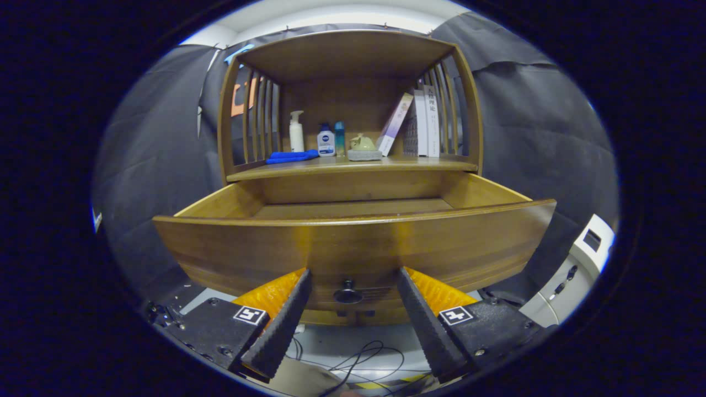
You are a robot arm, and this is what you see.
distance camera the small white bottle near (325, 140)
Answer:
58.6cm.
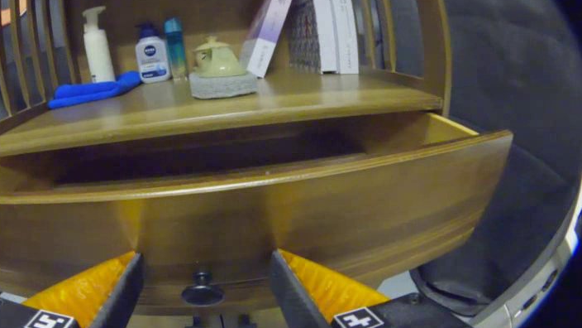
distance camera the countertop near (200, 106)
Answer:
23.6cm.
